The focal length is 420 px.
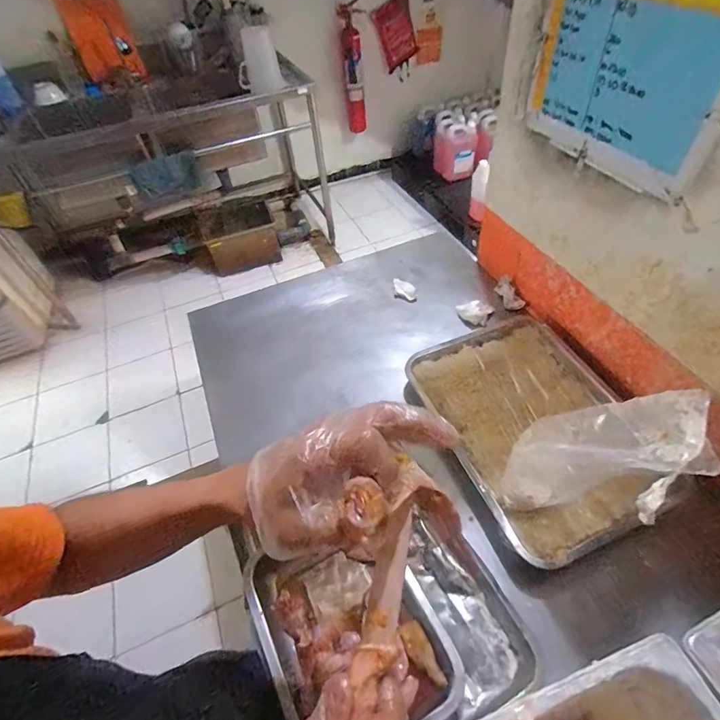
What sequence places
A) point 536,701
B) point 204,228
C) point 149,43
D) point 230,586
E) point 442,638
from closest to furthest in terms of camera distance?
point 536,701 < point 442,638 < point 230,586 < point 149,43 < point 204,228

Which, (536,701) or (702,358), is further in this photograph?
(702,358)

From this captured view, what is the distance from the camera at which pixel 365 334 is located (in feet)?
2.866

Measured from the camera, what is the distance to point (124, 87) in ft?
6.567

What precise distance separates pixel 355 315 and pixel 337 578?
0.506 metres

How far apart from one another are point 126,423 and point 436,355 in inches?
64.85

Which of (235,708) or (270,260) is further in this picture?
(270,260)

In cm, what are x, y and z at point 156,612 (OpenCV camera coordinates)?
(-60.8, 75.8, 129.1)

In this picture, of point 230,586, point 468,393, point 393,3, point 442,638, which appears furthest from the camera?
point 393,3

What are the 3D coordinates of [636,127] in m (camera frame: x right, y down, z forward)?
(0.346, -0.290, 0.512)

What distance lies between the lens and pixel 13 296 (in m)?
1.965

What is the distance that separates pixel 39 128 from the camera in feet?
6.700

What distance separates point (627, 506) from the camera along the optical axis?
23.55 inches

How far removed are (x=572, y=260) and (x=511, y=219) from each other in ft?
0.543

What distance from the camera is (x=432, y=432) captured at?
0.963 ft

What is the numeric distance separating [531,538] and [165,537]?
0.441 m

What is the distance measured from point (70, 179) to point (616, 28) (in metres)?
2.040

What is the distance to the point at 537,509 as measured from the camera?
56.9 cm

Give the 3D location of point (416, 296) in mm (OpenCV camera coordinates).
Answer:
(124, -139, 910)

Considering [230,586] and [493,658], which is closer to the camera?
[493,658]

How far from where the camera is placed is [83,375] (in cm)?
202.7

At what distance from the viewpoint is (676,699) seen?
38.2 centimetres

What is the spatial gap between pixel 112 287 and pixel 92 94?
3.090 ft
